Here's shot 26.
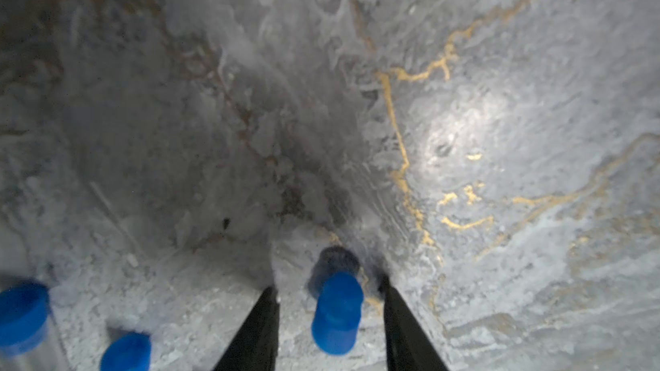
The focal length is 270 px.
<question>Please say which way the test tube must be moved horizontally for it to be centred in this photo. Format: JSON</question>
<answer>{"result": "right"}</answer>
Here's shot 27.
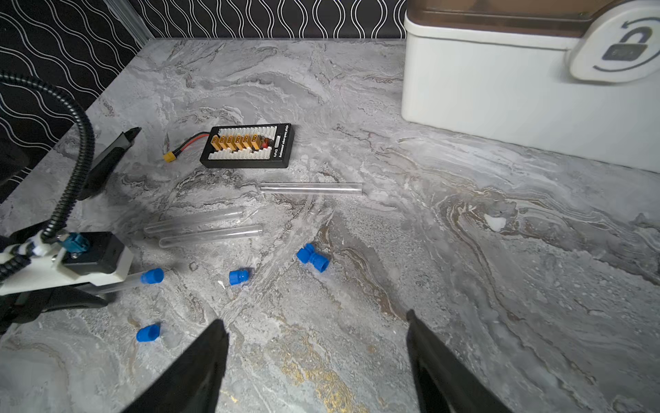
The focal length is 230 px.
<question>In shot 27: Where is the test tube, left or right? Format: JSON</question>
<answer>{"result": "left"}</answer>
